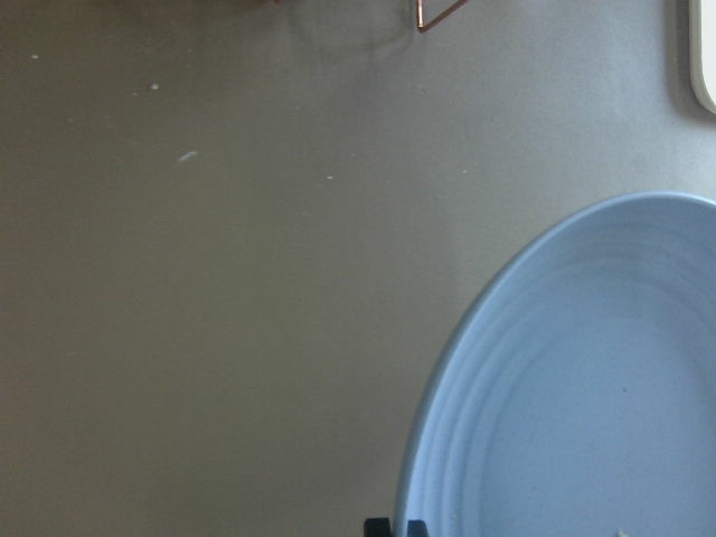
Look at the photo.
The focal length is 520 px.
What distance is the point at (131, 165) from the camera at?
~0.241 m
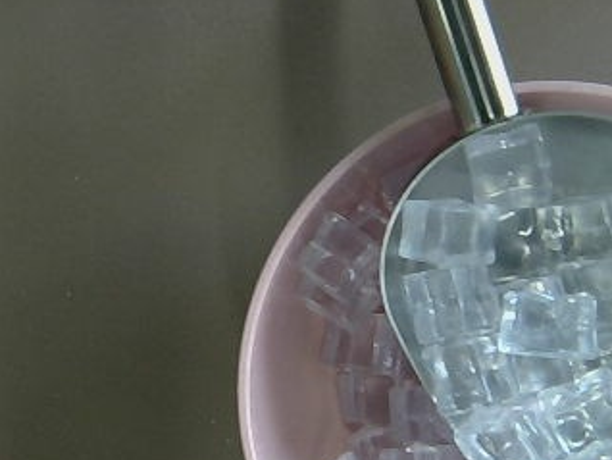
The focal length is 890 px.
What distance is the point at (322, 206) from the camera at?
~0.297 m
